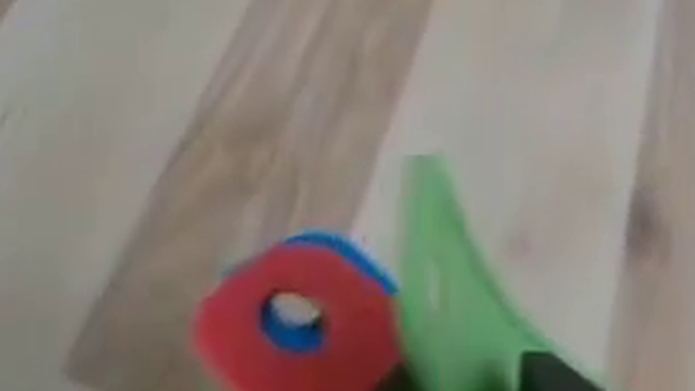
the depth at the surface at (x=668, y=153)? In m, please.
I'd estimate 0.283 m.
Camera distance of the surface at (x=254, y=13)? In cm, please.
Close to 21.6 cm.
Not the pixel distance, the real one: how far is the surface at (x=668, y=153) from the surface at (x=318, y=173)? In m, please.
~0.141 m
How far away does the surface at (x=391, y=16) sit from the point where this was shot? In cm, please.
Maybe 24.0 cm.
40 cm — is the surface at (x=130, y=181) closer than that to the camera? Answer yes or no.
Yes
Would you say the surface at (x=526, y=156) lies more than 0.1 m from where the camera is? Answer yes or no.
Yes
